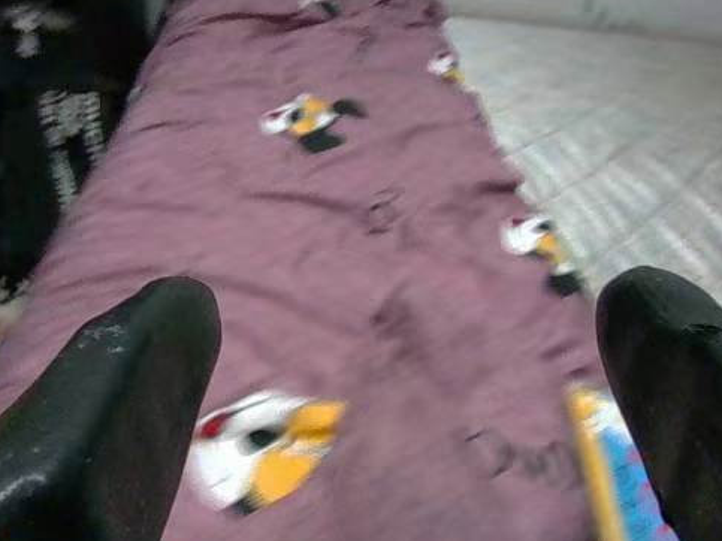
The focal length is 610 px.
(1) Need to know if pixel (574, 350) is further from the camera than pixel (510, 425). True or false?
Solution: True.
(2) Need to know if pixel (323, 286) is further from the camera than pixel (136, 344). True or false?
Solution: True.
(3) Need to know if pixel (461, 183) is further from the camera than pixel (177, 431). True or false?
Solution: True.
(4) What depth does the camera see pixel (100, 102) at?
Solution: 39.4 inches.
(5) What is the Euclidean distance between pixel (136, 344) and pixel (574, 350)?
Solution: 15.4 inches.
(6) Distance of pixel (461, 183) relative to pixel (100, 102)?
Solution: 26.8 inches.
